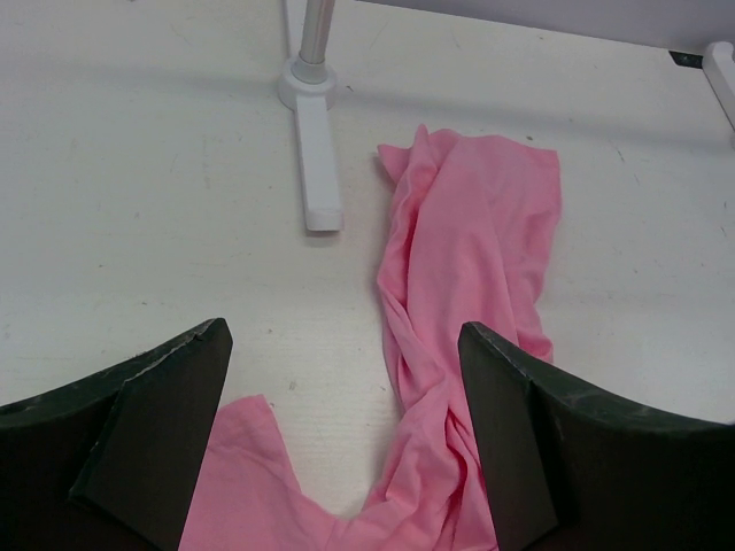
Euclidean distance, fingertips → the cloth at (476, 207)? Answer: approx. 242 mm
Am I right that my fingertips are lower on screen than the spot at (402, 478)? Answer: no
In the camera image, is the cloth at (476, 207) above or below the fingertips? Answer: above
